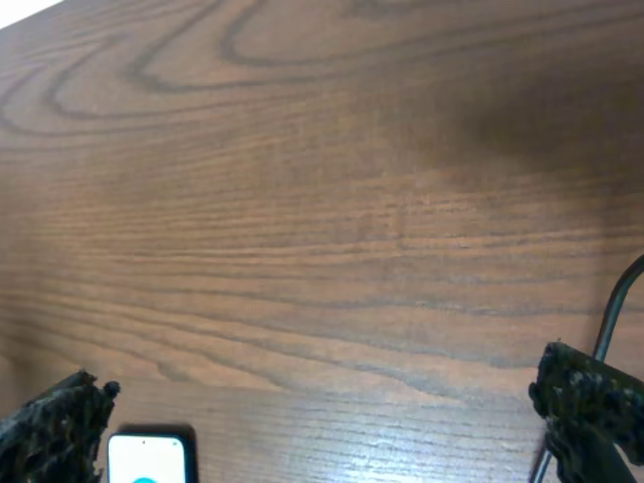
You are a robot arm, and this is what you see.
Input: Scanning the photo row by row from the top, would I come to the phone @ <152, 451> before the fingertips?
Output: no
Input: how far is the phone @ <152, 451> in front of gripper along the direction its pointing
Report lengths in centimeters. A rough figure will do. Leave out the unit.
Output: 14
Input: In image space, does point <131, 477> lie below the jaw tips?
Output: yes
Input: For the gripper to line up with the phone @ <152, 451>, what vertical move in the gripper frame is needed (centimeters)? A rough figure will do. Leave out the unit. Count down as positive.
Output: 19
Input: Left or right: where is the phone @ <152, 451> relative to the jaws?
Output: left
